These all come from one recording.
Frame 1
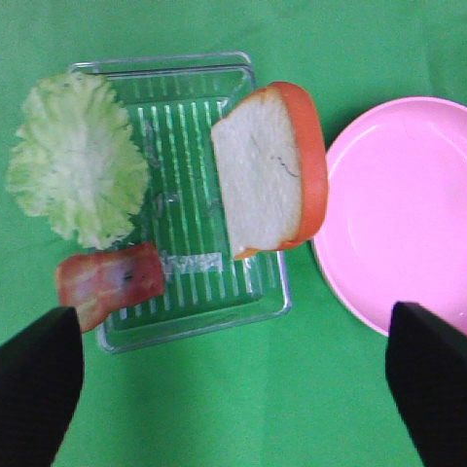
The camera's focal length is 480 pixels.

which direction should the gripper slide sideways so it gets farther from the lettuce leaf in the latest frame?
Right.
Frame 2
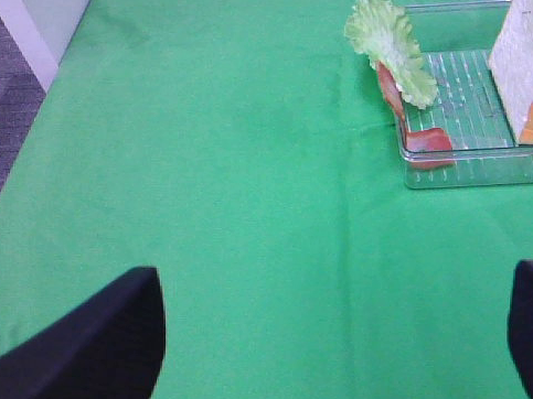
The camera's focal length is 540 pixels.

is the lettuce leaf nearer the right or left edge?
Right.
